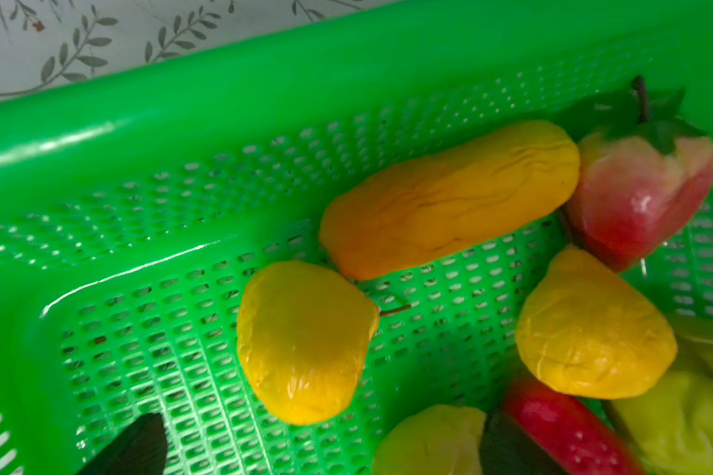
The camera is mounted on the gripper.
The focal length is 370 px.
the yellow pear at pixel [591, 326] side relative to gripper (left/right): right
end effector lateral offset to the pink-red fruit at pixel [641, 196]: right: 14 centimeters
